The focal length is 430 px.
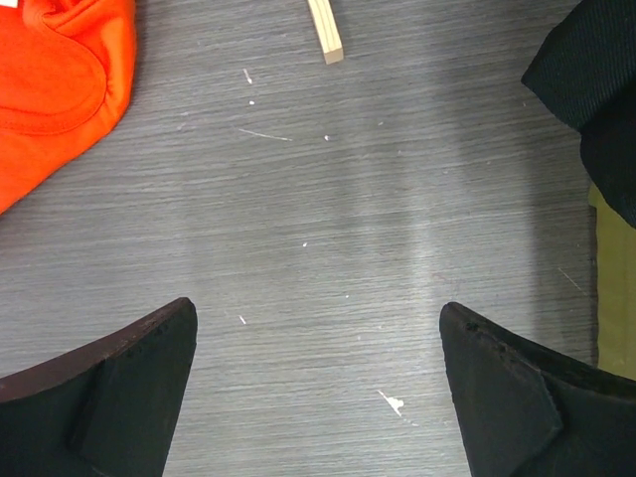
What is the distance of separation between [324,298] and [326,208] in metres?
0.063

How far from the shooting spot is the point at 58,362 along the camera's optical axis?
0.293 ft

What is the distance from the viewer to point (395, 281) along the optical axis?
0.960 feet

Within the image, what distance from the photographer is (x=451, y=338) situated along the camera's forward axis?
133mm

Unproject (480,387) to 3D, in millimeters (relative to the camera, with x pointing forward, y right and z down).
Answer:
(109, 42, 38)

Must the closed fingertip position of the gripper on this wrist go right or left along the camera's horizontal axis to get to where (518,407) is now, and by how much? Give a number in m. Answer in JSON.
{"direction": "right", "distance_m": 0.043}

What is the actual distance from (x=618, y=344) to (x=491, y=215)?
10.3cm

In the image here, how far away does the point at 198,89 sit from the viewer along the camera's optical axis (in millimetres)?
294

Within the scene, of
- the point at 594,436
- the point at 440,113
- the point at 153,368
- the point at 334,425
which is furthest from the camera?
the point at 334,425

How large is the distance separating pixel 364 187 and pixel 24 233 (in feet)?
0.821

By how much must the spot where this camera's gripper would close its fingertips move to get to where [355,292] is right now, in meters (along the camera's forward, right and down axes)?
(0.147, 0.026, 0.019)

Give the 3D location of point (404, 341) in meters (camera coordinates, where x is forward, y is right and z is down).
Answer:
(0.295, 0.060, 0.071)

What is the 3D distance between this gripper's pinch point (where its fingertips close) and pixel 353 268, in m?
0.147

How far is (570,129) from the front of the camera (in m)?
0.273

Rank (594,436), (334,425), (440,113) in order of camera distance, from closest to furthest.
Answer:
(594,436) < (440,113) < (334,425)

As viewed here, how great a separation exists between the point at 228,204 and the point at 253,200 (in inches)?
0.73

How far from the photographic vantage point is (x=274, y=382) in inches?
12.10

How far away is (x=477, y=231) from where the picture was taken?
28.4cm

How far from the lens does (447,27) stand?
27.5 cm

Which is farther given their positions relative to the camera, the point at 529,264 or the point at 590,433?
the point at 529,264

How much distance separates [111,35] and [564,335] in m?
0.349

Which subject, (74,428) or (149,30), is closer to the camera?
(74,428)

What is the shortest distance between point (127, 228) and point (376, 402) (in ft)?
0.708

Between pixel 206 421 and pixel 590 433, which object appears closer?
pixel 590 433

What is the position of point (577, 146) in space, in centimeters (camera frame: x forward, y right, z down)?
(27.3, 16.8, -5.9)

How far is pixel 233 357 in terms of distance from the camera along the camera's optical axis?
309 millimetres

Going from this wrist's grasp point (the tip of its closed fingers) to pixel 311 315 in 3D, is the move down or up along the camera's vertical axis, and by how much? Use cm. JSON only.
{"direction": "down", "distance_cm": 3.5}
